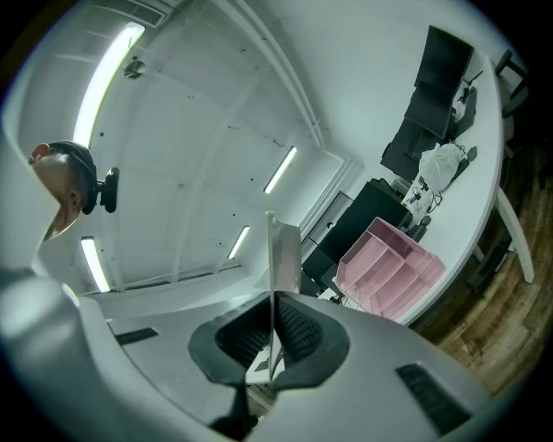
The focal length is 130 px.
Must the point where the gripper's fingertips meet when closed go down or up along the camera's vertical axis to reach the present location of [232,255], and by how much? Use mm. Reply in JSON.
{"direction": "down", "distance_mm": 771}

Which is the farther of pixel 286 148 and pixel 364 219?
pixel 286 148

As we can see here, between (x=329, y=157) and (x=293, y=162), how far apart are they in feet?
3.066

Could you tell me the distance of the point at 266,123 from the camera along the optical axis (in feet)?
6.954

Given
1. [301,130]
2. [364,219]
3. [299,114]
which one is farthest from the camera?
[301,130]

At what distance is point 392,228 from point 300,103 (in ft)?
7.776

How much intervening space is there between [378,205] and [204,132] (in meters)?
2.218

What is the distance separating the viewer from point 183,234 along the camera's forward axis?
7.582 feet

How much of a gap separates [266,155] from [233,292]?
12.340 feet

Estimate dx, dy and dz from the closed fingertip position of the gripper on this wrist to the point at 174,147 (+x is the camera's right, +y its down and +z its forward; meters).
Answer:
(-1.400, -1.080, 1.249)

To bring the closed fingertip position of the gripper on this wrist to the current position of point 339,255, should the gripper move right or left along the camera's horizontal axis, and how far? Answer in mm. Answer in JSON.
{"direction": "right", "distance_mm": 376}

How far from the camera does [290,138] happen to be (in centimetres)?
273.6

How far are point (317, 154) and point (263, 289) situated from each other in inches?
177.24

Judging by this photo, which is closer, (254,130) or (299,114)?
(254,130)

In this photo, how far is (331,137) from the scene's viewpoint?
2.743 metres

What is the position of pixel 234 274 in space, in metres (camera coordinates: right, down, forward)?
(-1.426, 1.708, 4.051)

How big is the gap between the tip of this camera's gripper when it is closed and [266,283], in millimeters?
4492

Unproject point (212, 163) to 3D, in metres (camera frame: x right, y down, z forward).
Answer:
(-1.090, -0.984, 1.935)

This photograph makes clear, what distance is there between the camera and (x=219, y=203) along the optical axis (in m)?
2.559

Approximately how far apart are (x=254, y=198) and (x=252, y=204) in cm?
17.7

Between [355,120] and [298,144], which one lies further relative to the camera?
[298,144]

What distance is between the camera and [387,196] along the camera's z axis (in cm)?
59.3

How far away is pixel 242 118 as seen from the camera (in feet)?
5.777

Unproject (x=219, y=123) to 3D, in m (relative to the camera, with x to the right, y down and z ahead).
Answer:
(-0.863, -1.491, 1.582)

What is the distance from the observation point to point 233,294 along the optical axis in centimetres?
341.8

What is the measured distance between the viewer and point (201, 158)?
175.6 cm

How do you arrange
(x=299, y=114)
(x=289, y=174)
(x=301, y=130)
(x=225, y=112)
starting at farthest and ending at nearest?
(x=289, y=174), (x=301, y=130), (x=299, y=114), (x=225, y=112)
